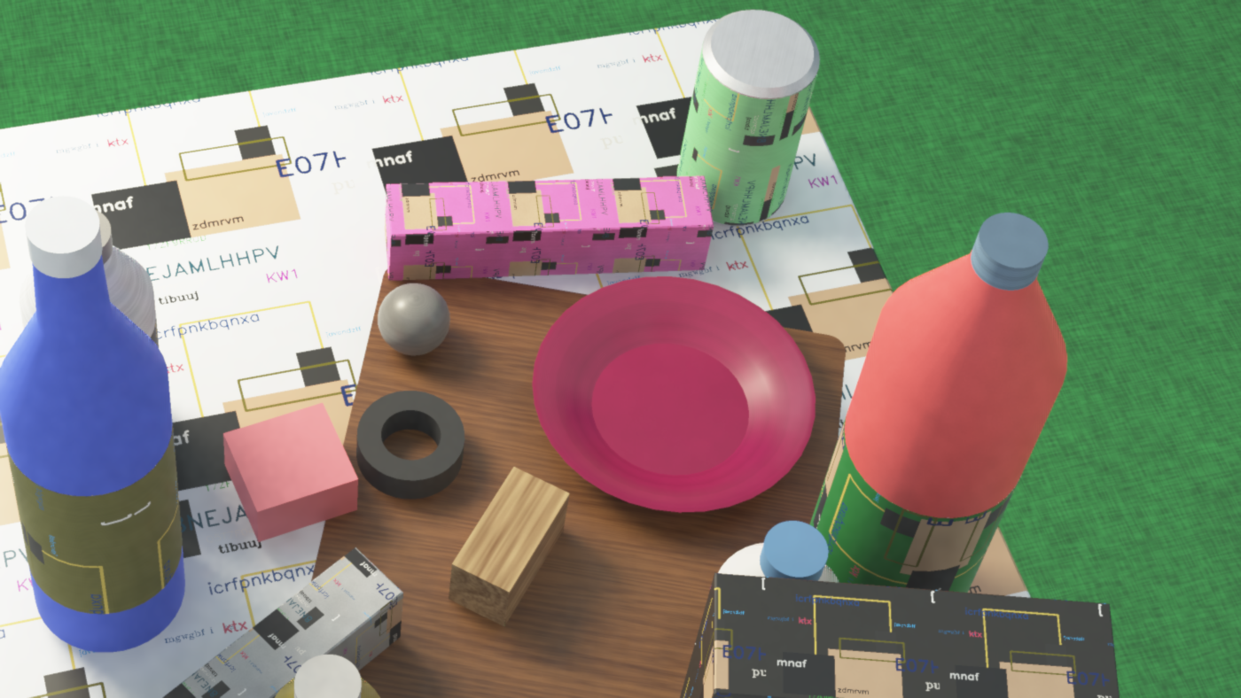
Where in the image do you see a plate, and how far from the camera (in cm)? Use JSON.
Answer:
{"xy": [674, 394], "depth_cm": 132.8}

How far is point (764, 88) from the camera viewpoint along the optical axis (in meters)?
1.309

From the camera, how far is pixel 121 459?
3.503 feet

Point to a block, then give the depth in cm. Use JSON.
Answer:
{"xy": [291, 471], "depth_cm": 124.1}

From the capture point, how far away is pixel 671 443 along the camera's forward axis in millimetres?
1309

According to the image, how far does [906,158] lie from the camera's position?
8.436ft

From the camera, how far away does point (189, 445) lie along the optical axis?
1280mm

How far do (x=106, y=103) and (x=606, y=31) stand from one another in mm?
547

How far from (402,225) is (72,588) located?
11.49 inches

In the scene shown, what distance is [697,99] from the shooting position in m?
1.347

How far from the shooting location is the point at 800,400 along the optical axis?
1317mm

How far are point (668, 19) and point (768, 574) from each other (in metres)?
1.622

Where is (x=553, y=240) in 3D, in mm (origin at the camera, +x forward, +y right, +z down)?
(1344, -38, -61)

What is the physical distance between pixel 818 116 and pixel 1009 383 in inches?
61.71

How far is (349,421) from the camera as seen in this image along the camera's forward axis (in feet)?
4.263

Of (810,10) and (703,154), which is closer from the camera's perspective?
(703,154)

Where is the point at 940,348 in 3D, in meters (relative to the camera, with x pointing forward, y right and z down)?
(1.047, 0.140, 0.000)

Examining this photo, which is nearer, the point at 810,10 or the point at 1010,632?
the point at 1010,632

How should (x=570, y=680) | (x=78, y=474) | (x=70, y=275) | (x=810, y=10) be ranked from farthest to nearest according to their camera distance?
1. (x=810, y=10)
2. (x=570, y=680)
3. (x=78, y=474)
4. (x=70, y=275)
